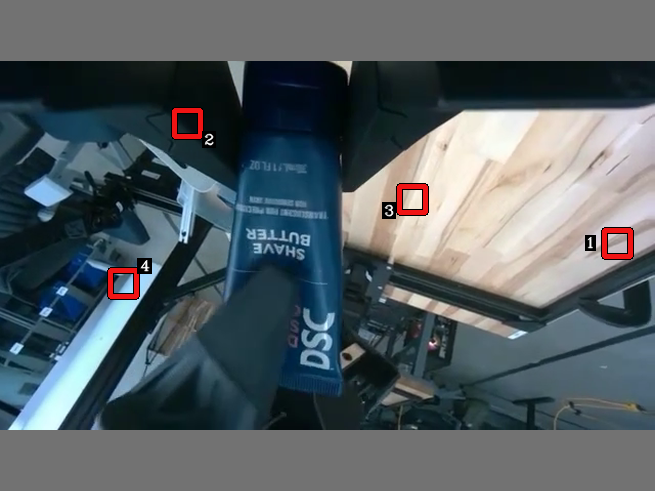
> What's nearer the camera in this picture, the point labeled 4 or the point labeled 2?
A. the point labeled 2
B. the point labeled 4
A
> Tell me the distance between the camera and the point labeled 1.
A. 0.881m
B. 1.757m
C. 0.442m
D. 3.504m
C
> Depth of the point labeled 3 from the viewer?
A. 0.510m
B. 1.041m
A
